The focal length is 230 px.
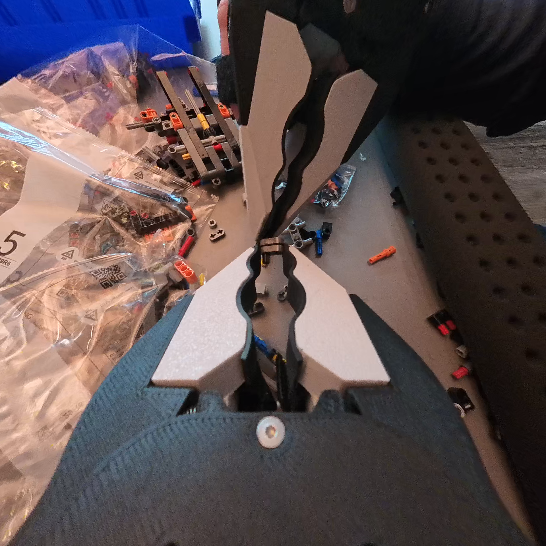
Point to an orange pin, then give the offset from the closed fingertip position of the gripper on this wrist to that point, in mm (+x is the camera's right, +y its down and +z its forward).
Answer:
[382, 254], offset (94, 0, 46)

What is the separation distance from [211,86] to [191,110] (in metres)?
0.060

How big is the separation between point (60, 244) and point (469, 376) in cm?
31.7

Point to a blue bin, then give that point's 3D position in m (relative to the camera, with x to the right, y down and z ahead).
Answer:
(88, 32), at (-0.213, -0.278, 0.265)

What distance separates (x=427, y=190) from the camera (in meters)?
0.202

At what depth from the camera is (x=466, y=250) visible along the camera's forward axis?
0.177m

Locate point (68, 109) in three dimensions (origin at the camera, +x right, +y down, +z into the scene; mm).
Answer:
(-210, -168, 236)

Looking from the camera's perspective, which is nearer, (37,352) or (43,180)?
(37,352)

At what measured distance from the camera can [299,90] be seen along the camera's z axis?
0.107 meters

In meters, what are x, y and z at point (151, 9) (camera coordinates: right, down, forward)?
(-0.135, -0.292, 0.254)

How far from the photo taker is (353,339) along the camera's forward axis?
75 millimetres

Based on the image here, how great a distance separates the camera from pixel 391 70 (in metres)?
0.115

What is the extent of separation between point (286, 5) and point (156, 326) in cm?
13.4

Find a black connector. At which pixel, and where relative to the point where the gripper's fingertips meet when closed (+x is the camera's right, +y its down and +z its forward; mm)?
(326,227), offset (48, -26, 56)

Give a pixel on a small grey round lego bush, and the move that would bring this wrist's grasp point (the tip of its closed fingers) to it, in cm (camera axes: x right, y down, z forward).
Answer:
(272, 246), offset (-0.1, -0.1, -0.9)

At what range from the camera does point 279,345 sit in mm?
174

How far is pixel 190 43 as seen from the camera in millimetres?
290

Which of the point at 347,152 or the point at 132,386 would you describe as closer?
the point at 132,386

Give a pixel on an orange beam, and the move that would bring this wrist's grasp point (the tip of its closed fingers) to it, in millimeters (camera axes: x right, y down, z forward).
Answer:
[185, 270], offset (-65, 14, 18)

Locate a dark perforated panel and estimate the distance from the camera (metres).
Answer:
(472,221), 0.188 metres

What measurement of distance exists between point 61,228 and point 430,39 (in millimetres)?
340

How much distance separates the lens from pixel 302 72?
0.104 m
